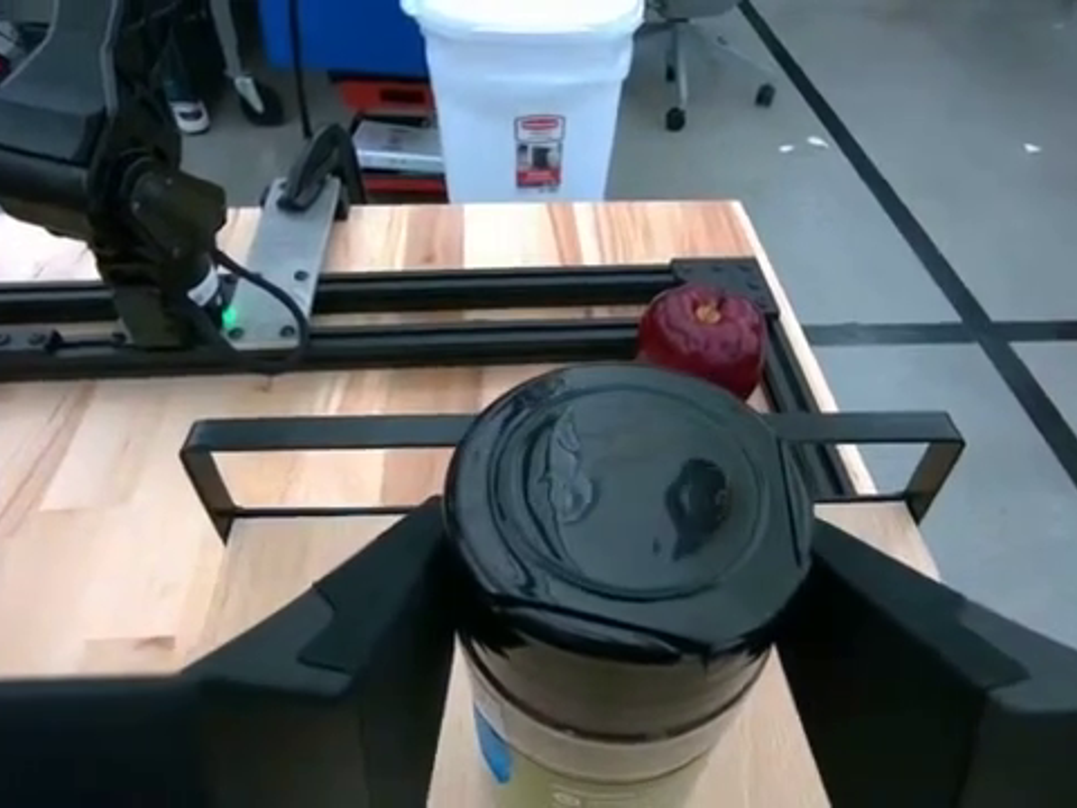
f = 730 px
What depth direction, closer to the camera or farther from it, takes the white bin at x=528, y=57 to the black cap at x=627, y=503?
Closer.
Judging by the image, which way, down or up, should the black cap at x=627, y=503 go to reach the white bin at x=528, y=57?
Up.
Does the black cap at x=627, y=503 have a width smaller than 53 millimetres?
Yes.
